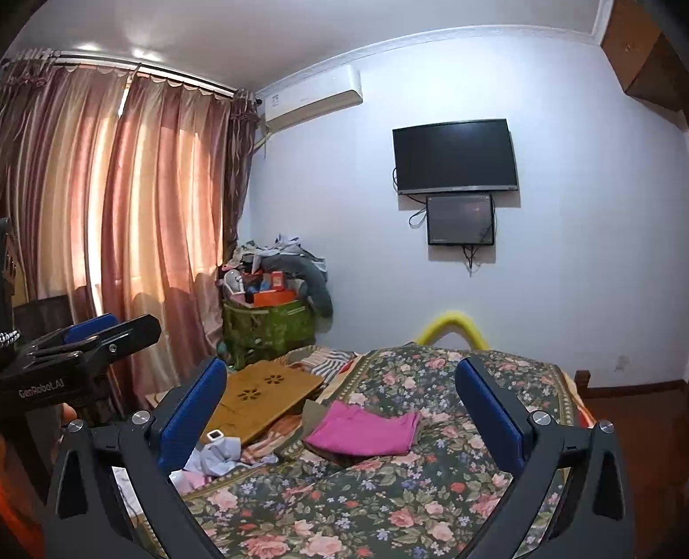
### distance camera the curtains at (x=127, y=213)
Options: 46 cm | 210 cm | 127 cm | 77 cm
127 cm

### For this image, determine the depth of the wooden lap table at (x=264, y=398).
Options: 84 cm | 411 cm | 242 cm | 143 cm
84 cm

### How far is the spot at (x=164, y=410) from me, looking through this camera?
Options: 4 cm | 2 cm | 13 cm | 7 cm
7 cm

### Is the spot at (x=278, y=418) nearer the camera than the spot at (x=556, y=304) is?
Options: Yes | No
Yes

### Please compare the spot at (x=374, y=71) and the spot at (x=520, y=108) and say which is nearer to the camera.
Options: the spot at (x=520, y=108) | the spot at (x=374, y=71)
the spot at (x=520, y=108)

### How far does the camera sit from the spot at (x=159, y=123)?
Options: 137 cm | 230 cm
137 cm

